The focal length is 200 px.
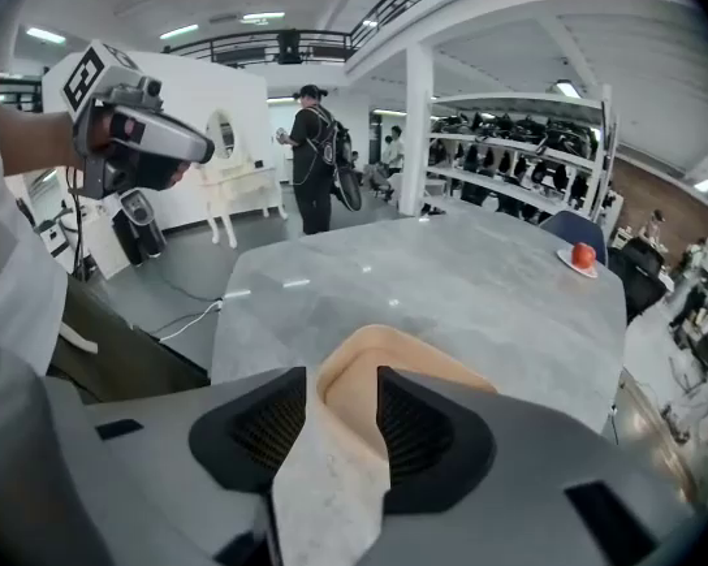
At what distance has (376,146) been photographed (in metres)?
4.872

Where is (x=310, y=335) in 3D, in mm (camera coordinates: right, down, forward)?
(-63, 77, 281)

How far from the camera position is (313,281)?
382 millimetres

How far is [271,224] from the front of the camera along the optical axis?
2715 millimetres

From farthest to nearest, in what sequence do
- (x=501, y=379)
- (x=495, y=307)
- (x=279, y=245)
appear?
(x=279, y=245) → (x=495, y=307) → (x=501, y=379)

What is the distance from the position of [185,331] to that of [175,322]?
176 millimetres

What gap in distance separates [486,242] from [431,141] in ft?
8.237

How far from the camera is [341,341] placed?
27.3 centimetres

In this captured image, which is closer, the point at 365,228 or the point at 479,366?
the point at 479,366

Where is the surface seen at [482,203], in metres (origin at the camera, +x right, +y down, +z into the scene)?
(1.970, -1.180, 2.613)

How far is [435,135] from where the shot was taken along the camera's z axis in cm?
194.4

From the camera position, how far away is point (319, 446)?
0.169 m

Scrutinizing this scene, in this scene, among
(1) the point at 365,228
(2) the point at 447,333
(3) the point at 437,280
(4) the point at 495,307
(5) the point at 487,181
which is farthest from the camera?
(5) the point at 487,181

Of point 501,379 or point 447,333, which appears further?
point 447,333

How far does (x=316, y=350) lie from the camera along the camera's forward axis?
260 mm

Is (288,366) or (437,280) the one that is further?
(437,280)

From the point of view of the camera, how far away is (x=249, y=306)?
323 mm

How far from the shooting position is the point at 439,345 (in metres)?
0.265

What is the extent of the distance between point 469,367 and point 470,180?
222.7 cm

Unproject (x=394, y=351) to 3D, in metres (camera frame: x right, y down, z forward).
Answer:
(0.054, 0.090, 0.250)

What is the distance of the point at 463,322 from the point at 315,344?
234 mm

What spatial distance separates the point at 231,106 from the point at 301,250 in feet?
9.671

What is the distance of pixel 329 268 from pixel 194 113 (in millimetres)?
3270
